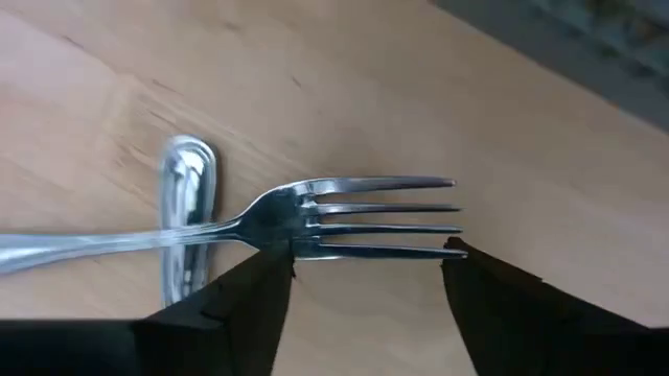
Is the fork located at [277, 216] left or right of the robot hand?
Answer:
Left, no doubt.
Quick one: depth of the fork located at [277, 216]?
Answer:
Its depth is about 11.3 cm.
